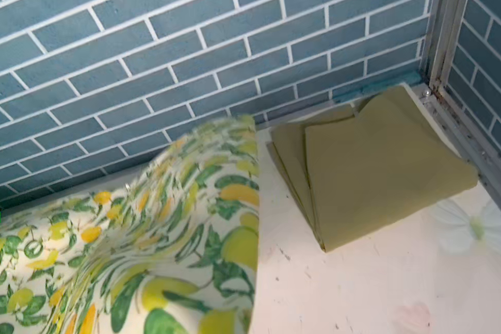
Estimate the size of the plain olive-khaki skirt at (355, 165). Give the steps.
True size ≈ 23.1 cm
Edge pixels: (291, 194), (434, 130)
Size in pixels = √((434 - 291)² + (194 - 130)²) = 157 px
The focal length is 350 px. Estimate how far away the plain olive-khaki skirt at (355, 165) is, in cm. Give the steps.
Distance = focal length · true size / size in pixels = 350 · 23.1 / 157 = 51.5 cm
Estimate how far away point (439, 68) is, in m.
0.60
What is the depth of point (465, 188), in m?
0.47
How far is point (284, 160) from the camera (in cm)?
58.3
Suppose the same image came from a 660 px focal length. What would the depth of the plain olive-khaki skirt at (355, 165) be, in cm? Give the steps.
Distance = focal length · true size / size in pixels = 660 · 23.1 / 157 = 97.1 cm
